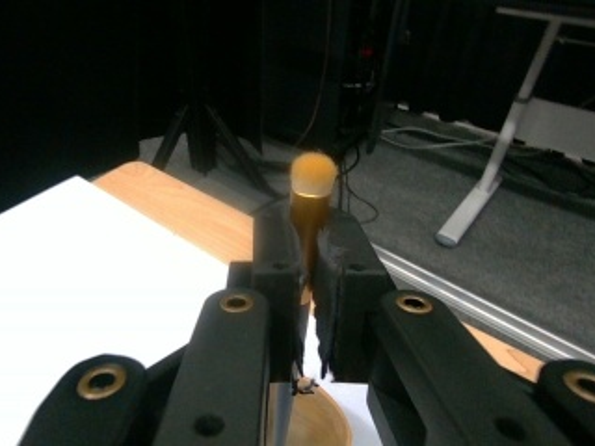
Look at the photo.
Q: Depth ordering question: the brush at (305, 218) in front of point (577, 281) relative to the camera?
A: yes
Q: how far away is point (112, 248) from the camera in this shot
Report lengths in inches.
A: Depth: 17 in.
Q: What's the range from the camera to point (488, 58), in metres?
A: The camera is 1.85 m from point (488, 58).
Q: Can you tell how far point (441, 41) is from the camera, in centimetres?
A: Roughly 191 cm from the viewpoint.
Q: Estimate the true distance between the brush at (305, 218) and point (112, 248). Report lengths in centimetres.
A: approx 40 cm
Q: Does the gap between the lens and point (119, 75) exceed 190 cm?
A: no
